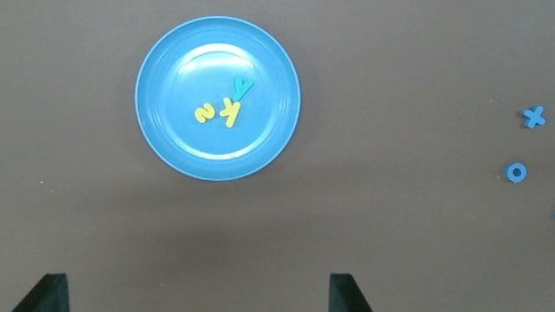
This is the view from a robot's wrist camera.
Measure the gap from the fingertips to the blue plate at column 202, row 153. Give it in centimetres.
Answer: Roughly 38.6 cm.
